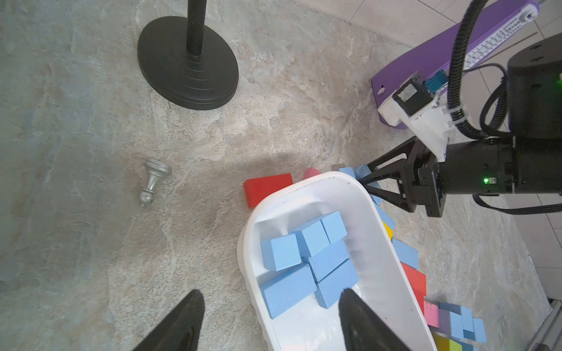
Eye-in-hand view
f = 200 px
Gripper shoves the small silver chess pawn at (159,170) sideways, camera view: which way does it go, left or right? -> left
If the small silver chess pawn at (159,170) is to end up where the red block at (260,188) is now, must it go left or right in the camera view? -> right
